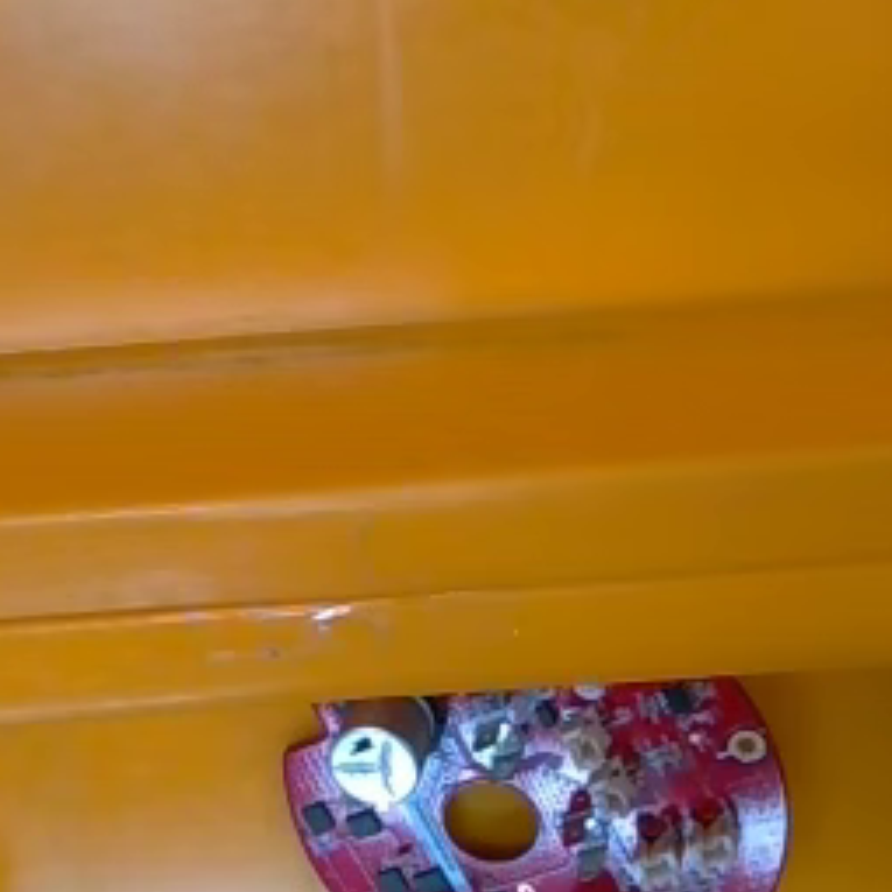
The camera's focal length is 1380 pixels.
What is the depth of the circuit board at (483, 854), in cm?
26.0
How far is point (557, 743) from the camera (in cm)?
24.0
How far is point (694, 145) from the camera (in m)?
0.220
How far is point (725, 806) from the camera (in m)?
0.242
